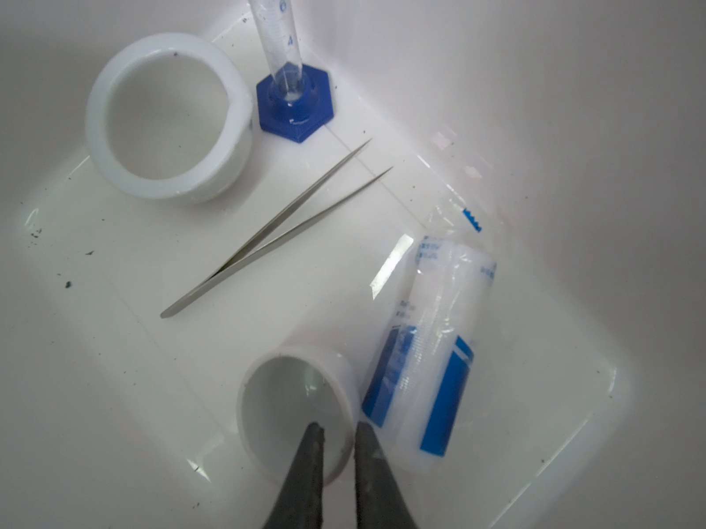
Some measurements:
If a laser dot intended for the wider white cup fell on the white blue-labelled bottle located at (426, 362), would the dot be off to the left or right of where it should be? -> right
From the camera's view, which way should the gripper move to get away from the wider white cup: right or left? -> right
